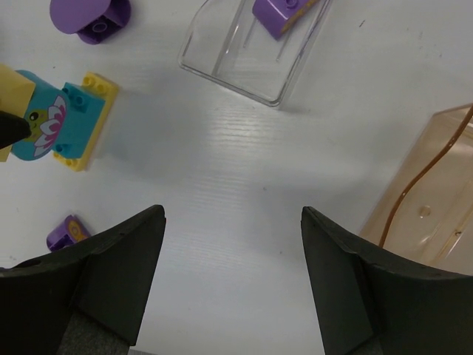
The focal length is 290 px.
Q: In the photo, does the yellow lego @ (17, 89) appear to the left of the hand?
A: Yes
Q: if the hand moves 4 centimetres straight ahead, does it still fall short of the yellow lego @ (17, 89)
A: Yes
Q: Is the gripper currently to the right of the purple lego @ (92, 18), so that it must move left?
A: Yes
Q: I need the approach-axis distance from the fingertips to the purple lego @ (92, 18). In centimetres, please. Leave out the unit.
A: 17.9
